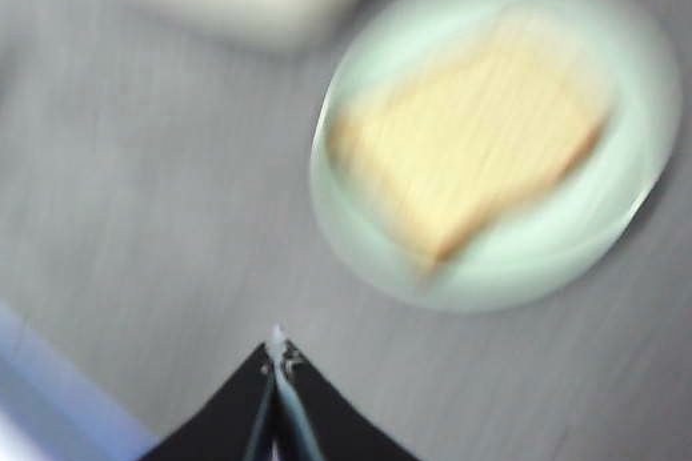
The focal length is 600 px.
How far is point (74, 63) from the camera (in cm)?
53.3
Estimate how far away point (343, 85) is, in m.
0.435
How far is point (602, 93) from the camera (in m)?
0.389
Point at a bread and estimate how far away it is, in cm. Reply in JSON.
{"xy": [463, 140], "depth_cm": 39.0}
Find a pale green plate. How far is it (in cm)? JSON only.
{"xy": [543, 244], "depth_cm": 35.7}
